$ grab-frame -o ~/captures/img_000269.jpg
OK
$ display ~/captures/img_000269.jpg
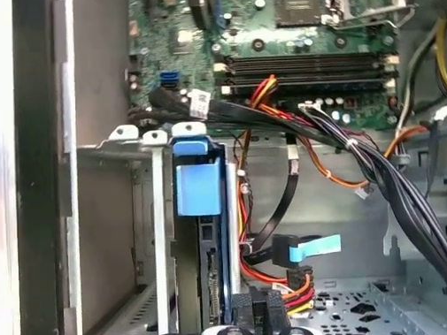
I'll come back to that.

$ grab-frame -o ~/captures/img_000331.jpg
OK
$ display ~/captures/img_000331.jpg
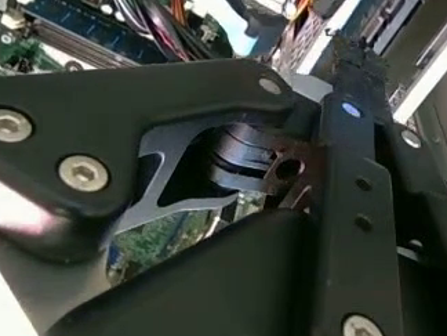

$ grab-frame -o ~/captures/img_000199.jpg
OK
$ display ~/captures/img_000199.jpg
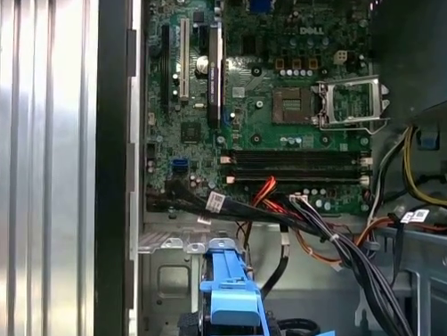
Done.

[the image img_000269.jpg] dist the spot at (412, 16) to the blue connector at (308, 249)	25.3 cm
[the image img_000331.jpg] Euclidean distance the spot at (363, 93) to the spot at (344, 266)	7.0 cm
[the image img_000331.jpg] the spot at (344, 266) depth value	7.2 cm
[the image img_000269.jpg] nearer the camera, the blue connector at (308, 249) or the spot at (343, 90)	the blue connector at (308, 249)
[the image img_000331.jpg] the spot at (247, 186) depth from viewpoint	11.3 cm
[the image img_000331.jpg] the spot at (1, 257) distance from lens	7.3 cm
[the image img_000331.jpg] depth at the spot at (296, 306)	7.2 cm
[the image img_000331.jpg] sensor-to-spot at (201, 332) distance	6.6 cm
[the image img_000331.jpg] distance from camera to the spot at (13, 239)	7.4 cm
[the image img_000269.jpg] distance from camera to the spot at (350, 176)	32.7 cm
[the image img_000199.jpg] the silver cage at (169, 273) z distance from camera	38.5 cm
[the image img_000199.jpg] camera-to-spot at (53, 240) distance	38.5 cm
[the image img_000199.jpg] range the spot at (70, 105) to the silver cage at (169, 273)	22.0 cm
